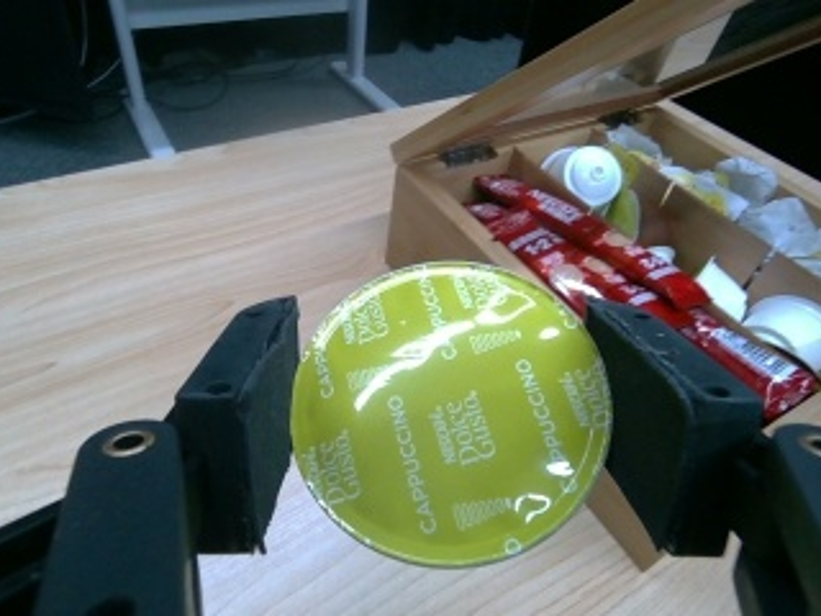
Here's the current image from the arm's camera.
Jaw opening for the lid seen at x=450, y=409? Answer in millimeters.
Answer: 44 mm.
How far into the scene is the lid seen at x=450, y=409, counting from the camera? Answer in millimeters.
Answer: 77 mm.
